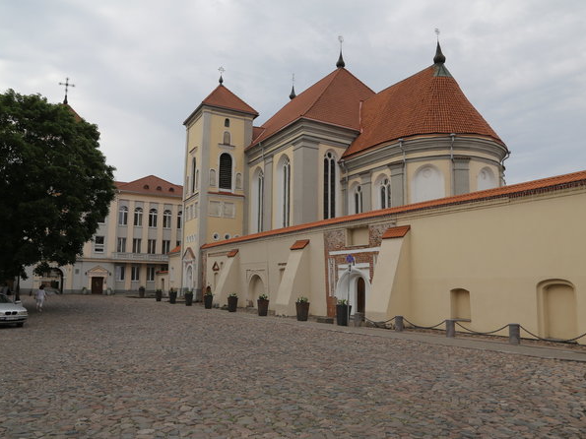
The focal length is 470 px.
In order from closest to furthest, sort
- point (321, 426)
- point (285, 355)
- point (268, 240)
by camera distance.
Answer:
point (321, 426) < point (285, 355) < point (268, 240)

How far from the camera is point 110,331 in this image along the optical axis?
1578 centimetres

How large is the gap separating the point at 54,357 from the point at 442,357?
8423 mm

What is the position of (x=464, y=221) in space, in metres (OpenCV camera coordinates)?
(5.58, 0.08, 15.35)

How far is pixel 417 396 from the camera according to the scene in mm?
6854

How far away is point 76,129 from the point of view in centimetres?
2339

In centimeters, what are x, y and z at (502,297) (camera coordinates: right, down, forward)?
(619, 231, 1392)

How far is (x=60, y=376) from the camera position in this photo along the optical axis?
820 centimetres

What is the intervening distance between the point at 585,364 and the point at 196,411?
7705mm

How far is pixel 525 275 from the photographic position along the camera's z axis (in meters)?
13.4

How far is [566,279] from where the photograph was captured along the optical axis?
12.4 m

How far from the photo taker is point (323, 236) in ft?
71.9

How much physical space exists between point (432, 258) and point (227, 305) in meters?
15.4

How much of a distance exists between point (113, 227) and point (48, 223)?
36.2 m

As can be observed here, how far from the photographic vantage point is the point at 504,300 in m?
13.9

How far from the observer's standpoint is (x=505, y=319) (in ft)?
45.2

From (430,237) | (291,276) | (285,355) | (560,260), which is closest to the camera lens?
(285,355)

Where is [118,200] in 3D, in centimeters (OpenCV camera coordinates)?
(-2044, -225, 5555)

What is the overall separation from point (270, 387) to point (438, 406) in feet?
8.40

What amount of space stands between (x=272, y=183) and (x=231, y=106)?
921cm

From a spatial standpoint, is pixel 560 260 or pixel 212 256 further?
pixel 212 256

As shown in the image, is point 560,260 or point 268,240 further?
point 268,240

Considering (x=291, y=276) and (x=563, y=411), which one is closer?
(x=563, y=411)
